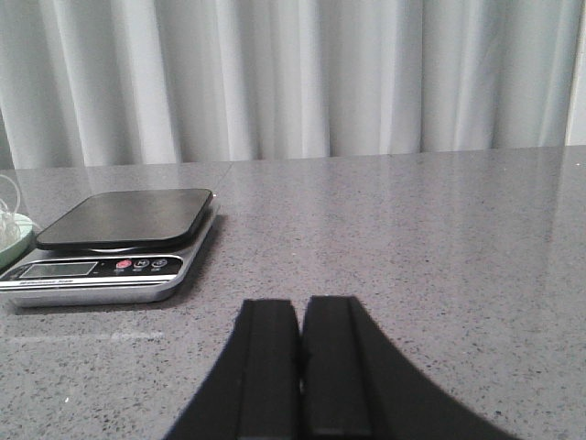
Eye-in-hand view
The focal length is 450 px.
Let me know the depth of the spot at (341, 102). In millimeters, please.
782 mm
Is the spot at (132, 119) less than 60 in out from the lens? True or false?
True
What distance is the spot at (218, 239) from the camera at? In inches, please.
18.2 in
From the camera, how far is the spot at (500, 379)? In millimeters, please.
254 mm
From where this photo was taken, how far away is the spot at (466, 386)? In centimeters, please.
25.1 cm
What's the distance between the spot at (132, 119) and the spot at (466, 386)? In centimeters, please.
72.8 cm
